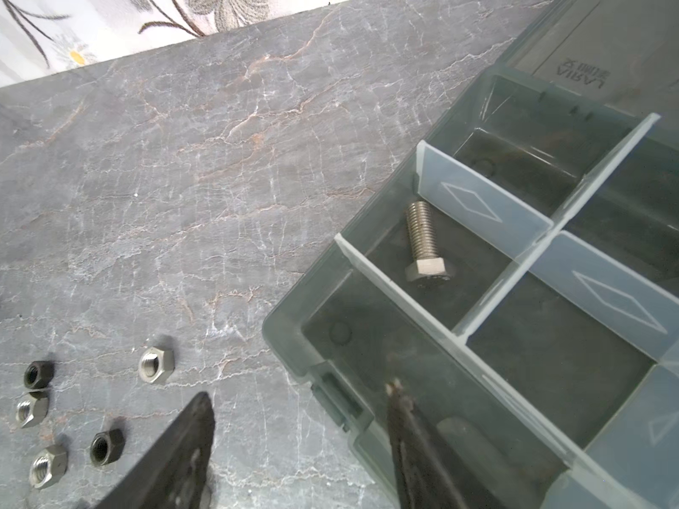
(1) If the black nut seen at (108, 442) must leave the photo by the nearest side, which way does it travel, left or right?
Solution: Left
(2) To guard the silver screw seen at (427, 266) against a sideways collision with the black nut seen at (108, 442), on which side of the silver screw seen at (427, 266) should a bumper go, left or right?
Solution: Left
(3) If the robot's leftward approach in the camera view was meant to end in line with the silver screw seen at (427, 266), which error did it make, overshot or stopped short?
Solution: Overshot
